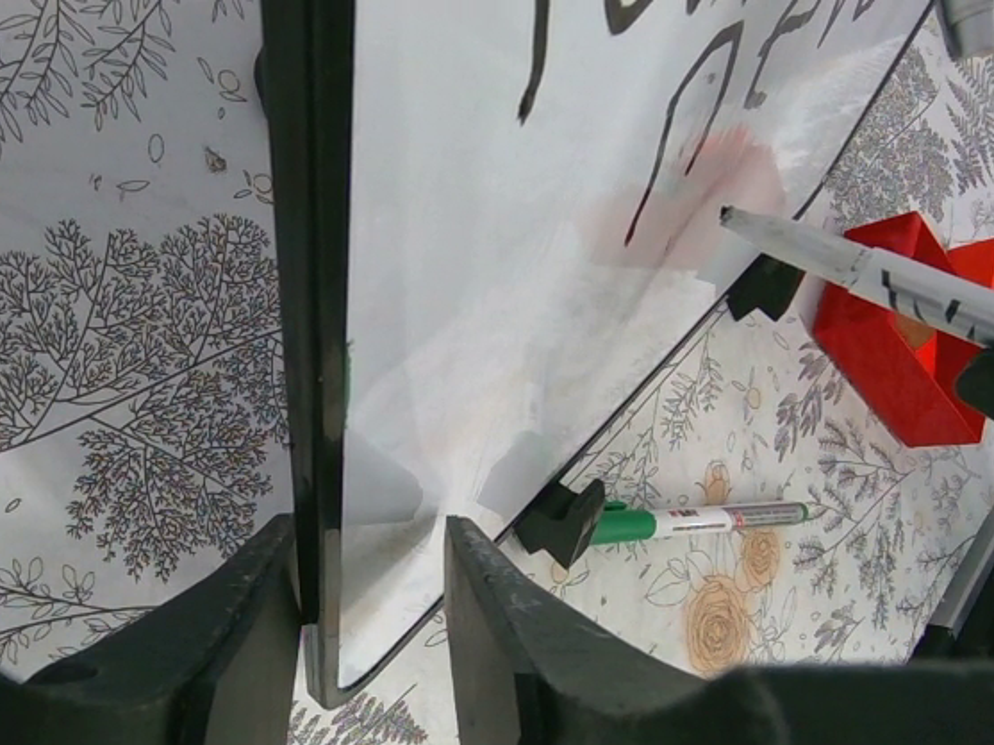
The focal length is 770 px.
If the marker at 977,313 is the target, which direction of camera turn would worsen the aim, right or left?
left
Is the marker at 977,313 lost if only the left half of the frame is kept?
yes
